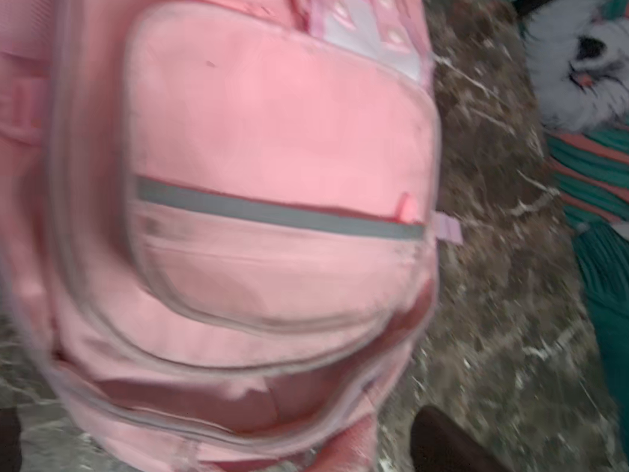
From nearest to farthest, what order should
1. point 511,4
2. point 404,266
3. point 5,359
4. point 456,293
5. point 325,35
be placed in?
point 5,359 → point 325,35 → point 404,266 → point 456,293 → point 511,4

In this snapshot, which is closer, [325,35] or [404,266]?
[325,35]

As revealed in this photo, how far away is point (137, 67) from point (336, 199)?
0.13 meters

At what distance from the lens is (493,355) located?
0.51 m

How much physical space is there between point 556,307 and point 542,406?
131mm

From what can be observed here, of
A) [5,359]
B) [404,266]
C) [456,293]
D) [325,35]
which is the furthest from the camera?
[456,293]

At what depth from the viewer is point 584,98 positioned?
0.76 metres

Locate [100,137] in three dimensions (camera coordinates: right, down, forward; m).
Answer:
(-0.094, -0.040, 0.158)

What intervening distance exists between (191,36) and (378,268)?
0.544 feet

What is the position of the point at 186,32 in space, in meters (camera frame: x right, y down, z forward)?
(-0.062, -0.093, 0.182)

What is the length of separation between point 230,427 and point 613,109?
76.5cm

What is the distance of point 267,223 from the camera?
20.3 centimetres

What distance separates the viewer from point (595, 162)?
75.6 centimetres

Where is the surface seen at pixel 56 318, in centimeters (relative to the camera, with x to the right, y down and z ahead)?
(-11.5, 3.5, 16.2)

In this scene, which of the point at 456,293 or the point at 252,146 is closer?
the point at 252,146

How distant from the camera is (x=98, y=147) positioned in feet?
0.52

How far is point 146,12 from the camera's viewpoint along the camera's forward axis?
0.18 m

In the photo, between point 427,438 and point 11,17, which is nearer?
point 427,438

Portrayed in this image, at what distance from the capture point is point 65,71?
155 millimetres

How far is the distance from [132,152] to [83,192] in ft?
0.09

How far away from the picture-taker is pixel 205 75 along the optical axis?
0.616 feet

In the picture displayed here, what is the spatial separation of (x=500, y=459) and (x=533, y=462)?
63 mm

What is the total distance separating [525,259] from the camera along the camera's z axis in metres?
0.60
